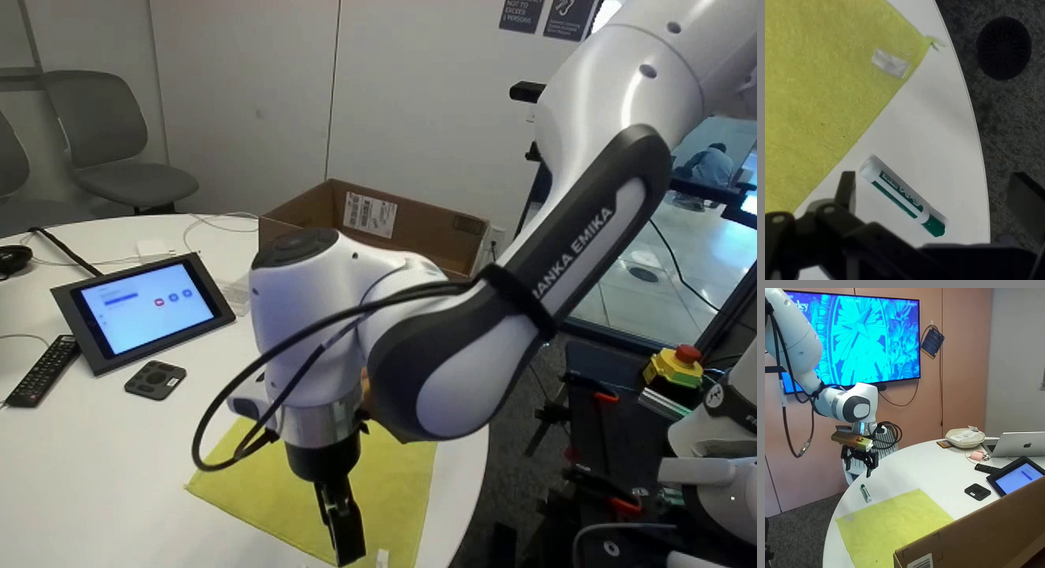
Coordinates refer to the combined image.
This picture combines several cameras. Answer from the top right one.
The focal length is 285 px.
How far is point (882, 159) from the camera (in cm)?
30.8
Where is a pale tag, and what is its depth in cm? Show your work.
Position in the image: (890, 63)
Edges: (872, 56), (906, 71)
Apparent size = √((906 − 872)² + (71 − 56)²) = 37 px
True size ≈ 3.7 cm
Distance = focal length × true size ÷ apparent size = 285 × 3.7 ÷ 37 = 28.5 cm
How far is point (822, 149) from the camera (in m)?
0.298
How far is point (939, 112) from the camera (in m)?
0.304
